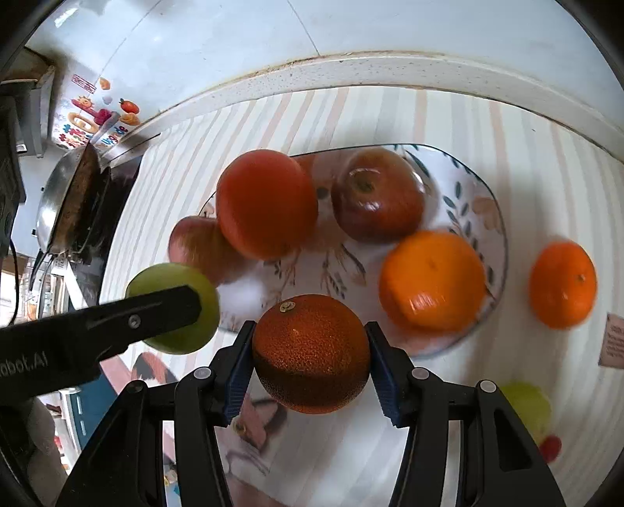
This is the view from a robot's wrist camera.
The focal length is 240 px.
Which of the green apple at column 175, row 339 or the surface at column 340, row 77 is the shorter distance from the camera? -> The green apple at column 175, row 339, I think.
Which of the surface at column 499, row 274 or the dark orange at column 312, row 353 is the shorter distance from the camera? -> The dark orange at column 312, row 353, I think.
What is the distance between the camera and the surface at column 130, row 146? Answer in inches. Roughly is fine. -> 20 in or so.
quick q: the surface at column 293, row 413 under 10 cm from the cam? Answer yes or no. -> no
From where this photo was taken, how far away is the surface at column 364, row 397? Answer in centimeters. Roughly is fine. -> It's about 16 cm away.
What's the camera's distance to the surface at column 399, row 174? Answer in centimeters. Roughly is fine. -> I'd say 12 cm.
